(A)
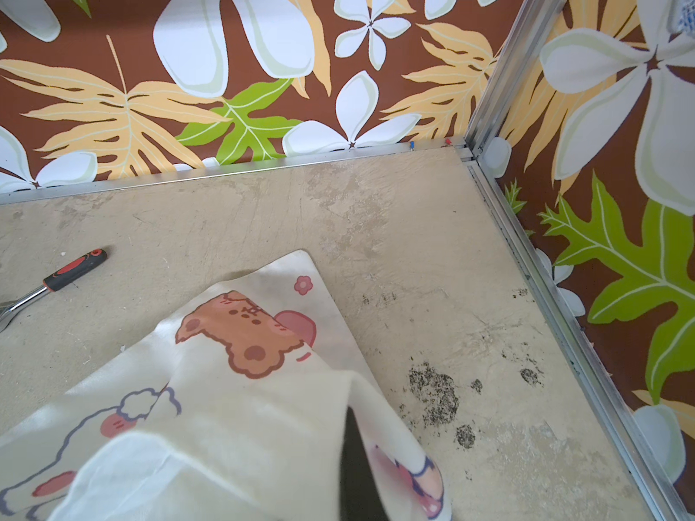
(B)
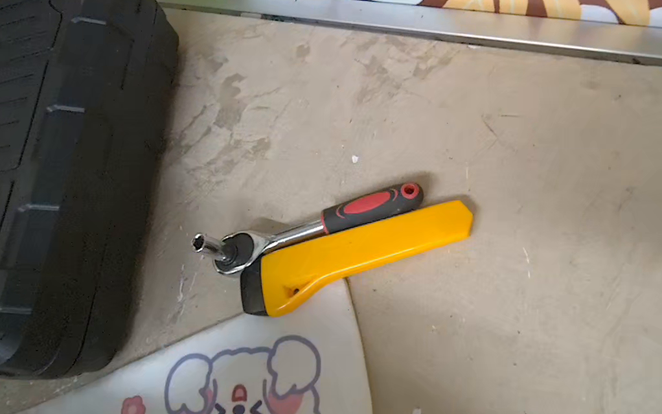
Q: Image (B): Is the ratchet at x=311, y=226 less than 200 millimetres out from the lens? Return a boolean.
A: false
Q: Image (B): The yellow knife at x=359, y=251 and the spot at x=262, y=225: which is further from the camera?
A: the spot at x=262, y=225
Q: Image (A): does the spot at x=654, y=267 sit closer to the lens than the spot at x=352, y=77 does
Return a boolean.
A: true
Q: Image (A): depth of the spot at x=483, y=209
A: 435 millimetres
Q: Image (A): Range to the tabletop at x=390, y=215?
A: 418 millimetres
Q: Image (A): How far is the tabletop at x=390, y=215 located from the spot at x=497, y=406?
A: 244 millimetres
